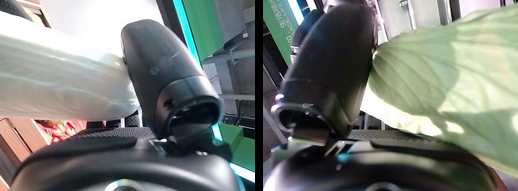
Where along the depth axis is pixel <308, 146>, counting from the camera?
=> 2.2 inches, roughly.
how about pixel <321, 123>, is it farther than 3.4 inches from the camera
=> no
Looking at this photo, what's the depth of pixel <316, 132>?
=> I'd estimate 2.2 inches.
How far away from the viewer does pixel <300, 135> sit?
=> 2.1 inches.
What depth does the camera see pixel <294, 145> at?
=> Around 2.2 inches.
